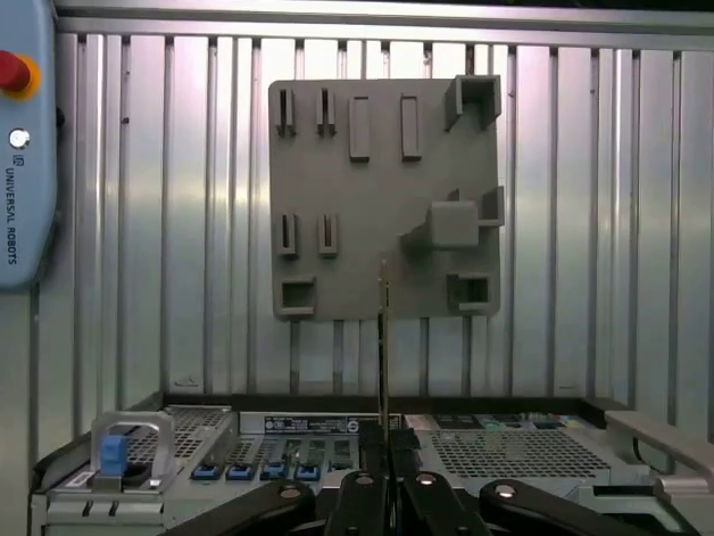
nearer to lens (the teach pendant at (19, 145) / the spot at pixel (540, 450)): The spot at pixel (540, 450)
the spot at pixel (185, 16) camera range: 0.419 m
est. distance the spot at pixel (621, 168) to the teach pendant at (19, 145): 0.531 m
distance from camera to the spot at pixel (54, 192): 0.377 m
